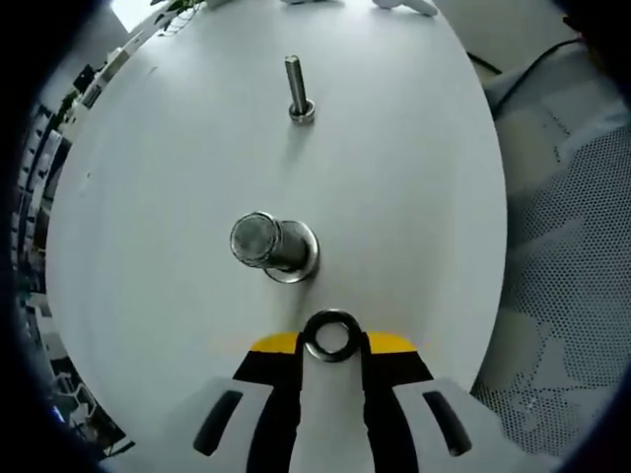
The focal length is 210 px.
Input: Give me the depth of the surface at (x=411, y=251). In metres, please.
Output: 0.133 m
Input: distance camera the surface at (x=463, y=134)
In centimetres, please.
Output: 14.5 cm
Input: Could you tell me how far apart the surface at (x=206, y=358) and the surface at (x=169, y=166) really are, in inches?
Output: 7.0 in
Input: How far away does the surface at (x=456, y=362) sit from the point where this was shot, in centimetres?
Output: 12.1 cm
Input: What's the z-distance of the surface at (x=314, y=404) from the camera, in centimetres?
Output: 12.0 cm
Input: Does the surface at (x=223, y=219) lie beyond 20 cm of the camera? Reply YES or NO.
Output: NO
